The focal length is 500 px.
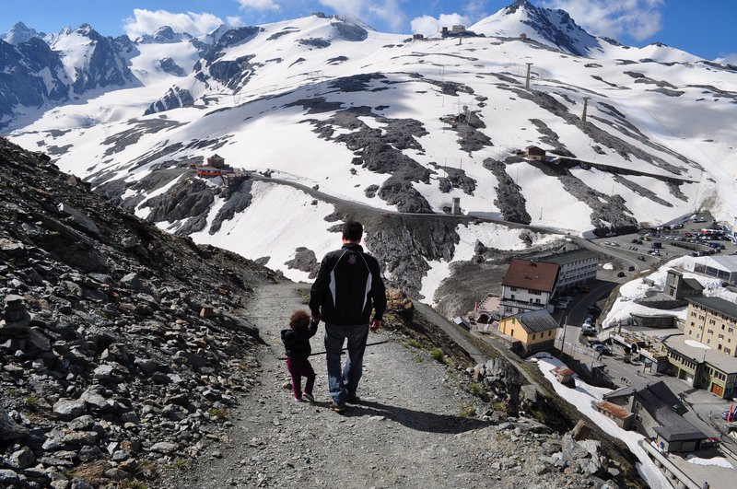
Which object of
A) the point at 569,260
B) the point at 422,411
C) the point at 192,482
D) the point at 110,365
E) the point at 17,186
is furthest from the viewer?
the point at 569,260

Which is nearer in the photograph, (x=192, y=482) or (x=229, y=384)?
(x=192, y=482)

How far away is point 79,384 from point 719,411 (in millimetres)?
55582

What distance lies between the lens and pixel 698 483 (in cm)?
3297

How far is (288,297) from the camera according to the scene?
2209 cm

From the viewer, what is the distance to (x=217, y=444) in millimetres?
8148

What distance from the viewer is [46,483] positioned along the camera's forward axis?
5762mm

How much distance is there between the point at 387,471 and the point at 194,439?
10.2ft

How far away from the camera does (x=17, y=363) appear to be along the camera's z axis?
7410mm

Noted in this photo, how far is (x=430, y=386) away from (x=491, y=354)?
17.6 meters

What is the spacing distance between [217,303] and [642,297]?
60.9m

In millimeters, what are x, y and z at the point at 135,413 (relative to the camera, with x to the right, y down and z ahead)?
(-3662, 2654, 7926)

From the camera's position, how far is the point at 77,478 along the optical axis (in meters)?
5.97

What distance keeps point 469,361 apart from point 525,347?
32.9 meters

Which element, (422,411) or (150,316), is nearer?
(422,411)

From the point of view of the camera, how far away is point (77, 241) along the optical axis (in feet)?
43.3

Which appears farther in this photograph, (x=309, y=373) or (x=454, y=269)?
(x=454, y=269)

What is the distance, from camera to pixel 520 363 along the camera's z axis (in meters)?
37.8

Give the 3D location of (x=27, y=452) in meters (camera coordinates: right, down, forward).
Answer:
(-4.01, 2.45, 5.92)

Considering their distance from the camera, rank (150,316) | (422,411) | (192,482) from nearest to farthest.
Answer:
1. (192,482)
2. (422,411)
3. (150,316)

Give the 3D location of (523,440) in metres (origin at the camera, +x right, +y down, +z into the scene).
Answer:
(2.67, 3.38, 8.66)

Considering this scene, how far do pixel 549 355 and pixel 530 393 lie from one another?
37916 mm

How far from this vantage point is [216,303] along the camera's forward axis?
17.5m
